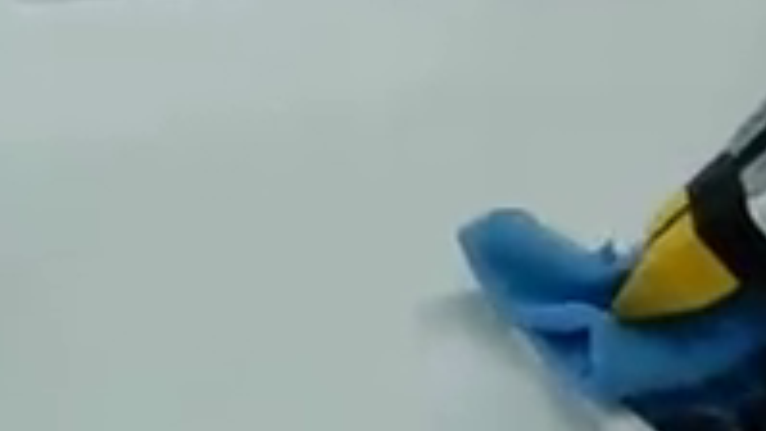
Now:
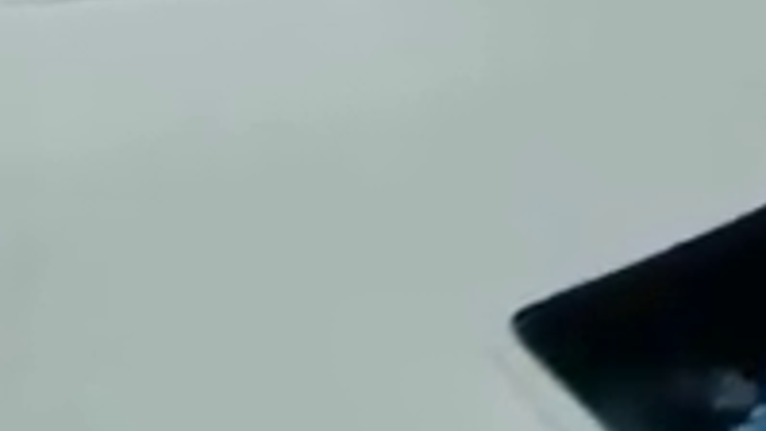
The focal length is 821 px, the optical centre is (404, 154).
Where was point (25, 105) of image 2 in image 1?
[27, 99]
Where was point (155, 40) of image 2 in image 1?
[157, 40]
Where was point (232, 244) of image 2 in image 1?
[239, 234]
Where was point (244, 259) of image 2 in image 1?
[251, 249]
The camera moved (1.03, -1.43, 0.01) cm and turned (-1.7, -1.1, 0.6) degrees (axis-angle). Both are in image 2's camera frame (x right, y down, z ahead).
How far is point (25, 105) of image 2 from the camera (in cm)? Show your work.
Match in image 1: (27, 99)
Lens distortion: too large to triangulate
Depth by eye ≈ 42.2 cm
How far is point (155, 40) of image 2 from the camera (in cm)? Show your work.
Match in image 1: (157, 40)
Lens distortion: too large to triangulate
Depth by eye ≈ 51.8 cm
